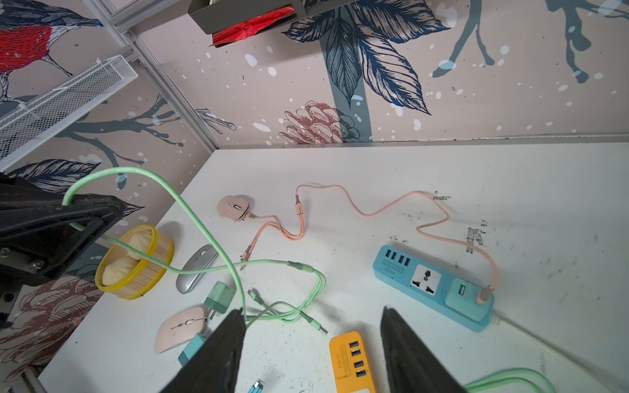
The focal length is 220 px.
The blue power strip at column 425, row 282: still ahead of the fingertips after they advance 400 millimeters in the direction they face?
no

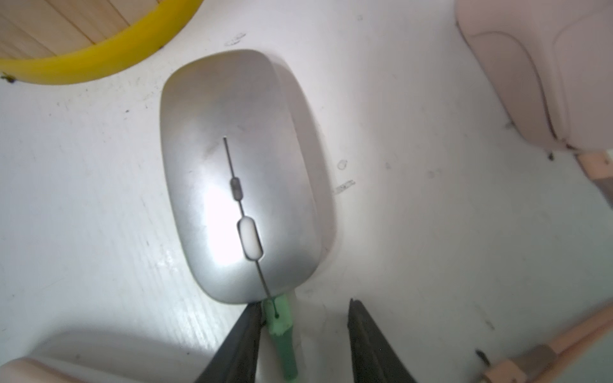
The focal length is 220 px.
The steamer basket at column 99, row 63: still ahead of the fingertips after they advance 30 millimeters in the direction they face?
yes

